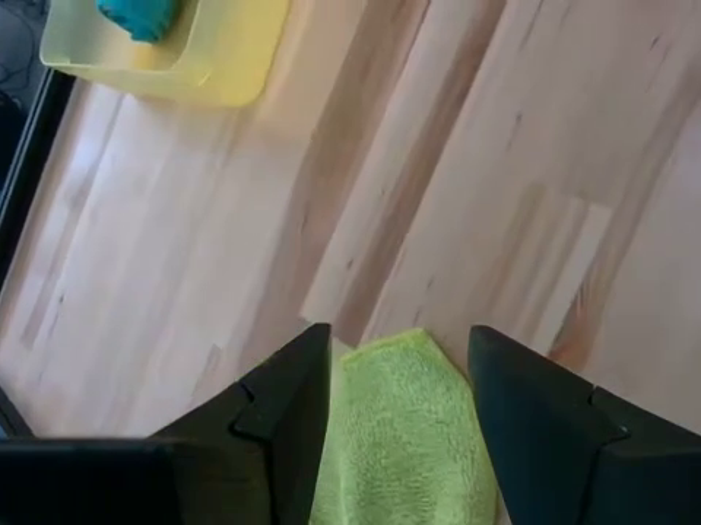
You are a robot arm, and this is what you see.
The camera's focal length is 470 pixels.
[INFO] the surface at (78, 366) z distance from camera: 38.8 centimeters
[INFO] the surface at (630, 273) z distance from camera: 18.7 centimeters
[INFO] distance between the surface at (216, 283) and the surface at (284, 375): 24.9 centimeters
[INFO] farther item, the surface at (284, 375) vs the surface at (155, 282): the surface at (155, 282)
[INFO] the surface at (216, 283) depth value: 31.4 centimeters
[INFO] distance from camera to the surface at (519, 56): 22.5 centimeters
